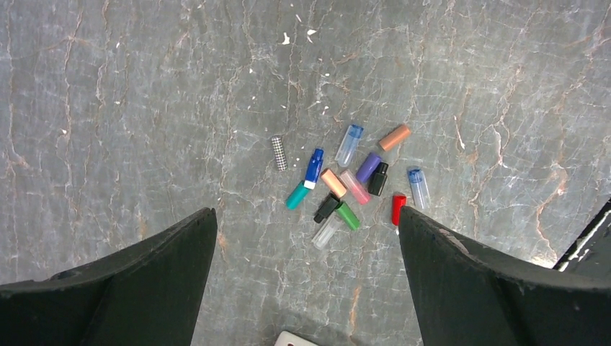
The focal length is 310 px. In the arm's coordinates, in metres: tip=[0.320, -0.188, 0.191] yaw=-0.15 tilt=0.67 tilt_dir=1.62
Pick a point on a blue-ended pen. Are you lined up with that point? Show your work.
Blue-ended pen: pixel (315, 165)
Going straight down, the gripper lands at: (334, 154)
Gap right in the image ~ -0.019 m
Gap up in the image ~ -0.011 m
Image right, in the arm's axes = (cos(yaw), sin(yaw)) = (cos(-0.15), sin(-0.15)) = (0.989, -0.149)
Image up, in the arm's axes = (-sin(yaw), cos(yaw)) = (0.149, 0.989)
Move = gap right * image right + gap up * image up = -0.019 * (0.989, -0.149) + (-0.011) * (0.149, 0.989) = (-0.020, -0.008) m
New position = tip + move = (0.320, -0.188) + (-0.020, -0.008) = (0.300, -0.196) m
Distance to move = sqrt((-0.020)**2 + (-0.008)**2) = 0.022 m
Lined up (within 0.02 m)? 0.022 >= 0.02, so no
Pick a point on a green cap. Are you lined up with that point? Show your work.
Green cap: pixel (342, 210)
Going straight down, the gripper lands at: (334, 154)
Gap right in the image ~ 0.010 m
Gap up in the image ~ -0.059 m
Image right, in the arm's axes = (cos(yaw), sin(yaw)) = (cos(-0.15), sin(-0.15)) = (0.989, -0.149)
Image up, in the arm's axes = (-sin(yaw), cos(yaw)) = (0.149, 0.989)
Move = gap right * image right + gap up * image up = 0.010 * (0.989, -0.149) + (-0.059) * (0.149, 0.989) = (0.001, -0.060) m
New position = tip + move = (0.320, -0.188) + (0.001, -0.060) = (0.321, -0.248) m
Distance to move = sqrt(0.001**2 + (-0.060)**2) = 0.060 m
Lined up (within 0.02 m)? 0.060 >= 0.02, so no
